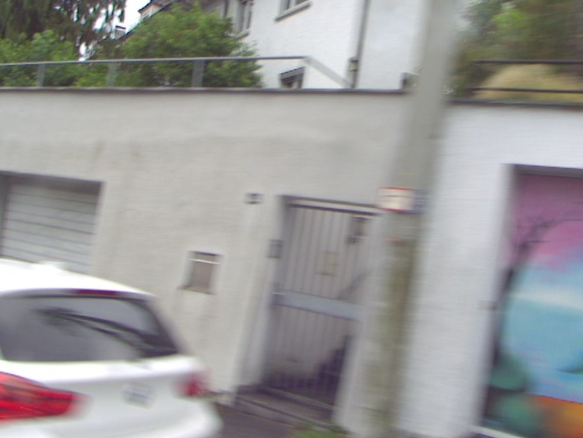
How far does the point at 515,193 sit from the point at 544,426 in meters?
2.02

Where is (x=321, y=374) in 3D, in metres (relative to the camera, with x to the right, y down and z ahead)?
(0.37, 1.83, 8.43)

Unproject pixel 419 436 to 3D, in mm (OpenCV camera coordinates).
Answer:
(1142, 1857, 6086)

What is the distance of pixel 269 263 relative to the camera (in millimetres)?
7388

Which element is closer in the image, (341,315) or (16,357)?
(16,357)

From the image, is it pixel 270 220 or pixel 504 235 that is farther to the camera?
pixel 270 220

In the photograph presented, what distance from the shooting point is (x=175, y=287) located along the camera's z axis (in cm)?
788

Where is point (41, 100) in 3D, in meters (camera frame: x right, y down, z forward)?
(-3.50, -1.58, 9.90)

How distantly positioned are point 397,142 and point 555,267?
6.02 ft

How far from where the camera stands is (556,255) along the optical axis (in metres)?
6.32

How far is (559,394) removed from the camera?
613 centimetres

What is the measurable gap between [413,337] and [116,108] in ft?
16.3

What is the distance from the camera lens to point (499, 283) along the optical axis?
6388 mm

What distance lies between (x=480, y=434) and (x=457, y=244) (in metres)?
1.71

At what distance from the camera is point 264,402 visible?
719 cm

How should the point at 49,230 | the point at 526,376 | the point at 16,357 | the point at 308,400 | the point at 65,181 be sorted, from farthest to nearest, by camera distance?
1. the point at 49,230
2. the point at 65,181
3. the point at 308,400
4. the point at 526,376
5. the point at 16,357

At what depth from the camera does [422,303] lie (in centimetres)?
641

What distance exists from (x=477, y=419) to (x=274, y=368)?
7.69ft

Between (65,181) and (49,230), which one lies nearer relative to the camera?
(65,181)

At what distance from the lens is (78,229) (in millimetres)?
10000

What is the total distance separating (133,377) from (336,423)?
11.7 feet

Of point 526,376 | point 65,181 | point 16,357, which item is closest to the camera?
point 16,357

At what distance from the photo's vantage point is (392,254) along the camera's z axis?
6.06m
